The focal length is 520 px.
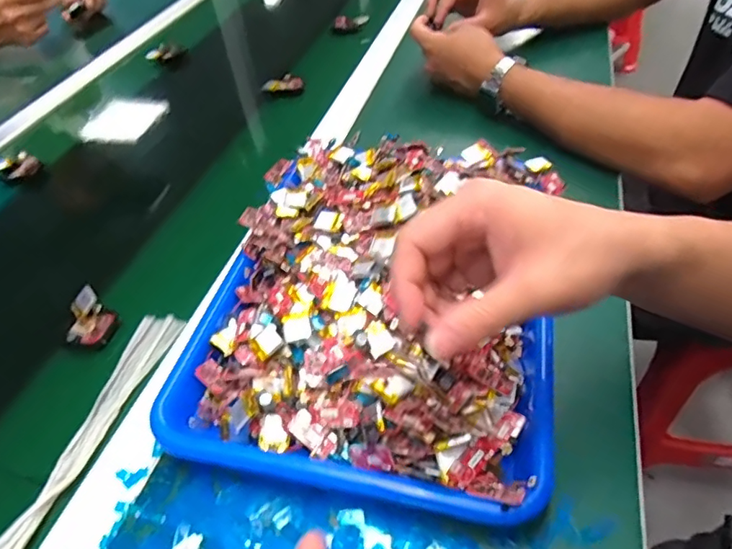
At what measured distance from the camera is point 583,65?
775 millimetres

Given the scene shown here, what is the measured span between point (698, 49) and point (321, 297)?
637 mm

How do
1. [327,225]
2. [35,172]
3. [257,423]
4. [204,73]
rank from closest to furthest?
1. [257,423]
2. [327,225]
3. [35,172]
4. [204,73]

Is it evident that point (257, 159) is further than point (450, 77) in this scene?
Yes

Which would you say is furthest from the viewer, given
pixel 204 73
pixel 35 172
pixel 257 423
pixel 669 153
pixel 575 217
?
pixel 204 73

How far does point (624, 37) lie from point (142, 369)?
6.486 feet

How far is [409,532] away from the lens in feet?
0.99

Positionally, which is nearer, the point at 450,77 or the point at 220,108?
the point at 450,77

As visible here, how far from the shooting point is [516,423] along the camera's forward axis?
1.066 feet

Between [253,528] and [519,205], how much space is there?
0.787ft

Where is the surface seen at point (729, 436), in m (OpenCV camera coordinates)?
(0.739, 0.329, 1.058)

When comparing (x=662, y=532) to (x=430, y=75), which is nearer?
(x=430, y=75)

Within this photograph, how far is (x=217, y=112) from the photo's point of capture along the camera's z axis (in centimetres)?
123.8

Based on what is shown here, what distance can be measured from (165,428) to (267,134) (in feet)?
3.59

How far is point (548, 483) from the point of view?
28.9 cm

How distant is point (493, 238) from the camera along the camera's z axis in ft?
0.81

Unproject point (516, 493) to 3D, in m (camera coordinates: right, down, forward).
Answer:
(0.082, 0.119, 0.283)

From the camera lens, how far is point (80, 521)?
320 mm

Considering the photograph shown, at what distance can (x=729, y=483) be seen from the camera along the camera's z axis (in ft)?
3.20

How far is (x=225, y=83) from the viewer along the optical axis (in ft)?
3.96

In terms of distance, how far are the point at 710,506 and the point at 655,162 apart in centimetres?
73.0

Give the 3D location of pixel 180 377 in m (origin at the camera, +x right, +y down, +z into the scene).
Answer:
(-0.125, 0.069, 0.350)

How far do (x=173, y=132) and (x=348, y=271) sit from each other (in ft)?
3.22
